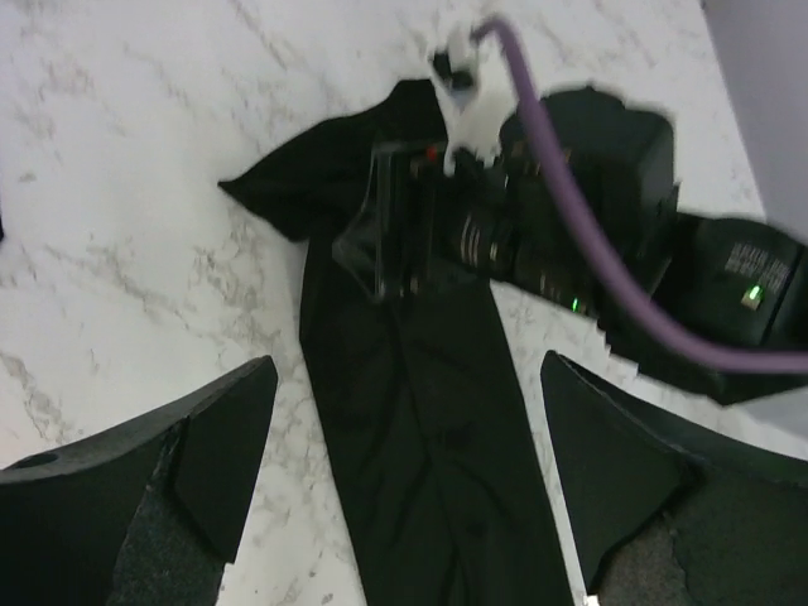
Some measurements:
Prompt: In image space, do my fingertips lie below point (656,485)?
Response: no

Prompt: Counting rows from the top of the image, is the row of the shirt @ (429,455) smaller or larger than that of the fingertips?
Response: larger

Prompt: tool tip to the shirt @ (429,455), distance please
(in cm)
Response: 32.2 cm

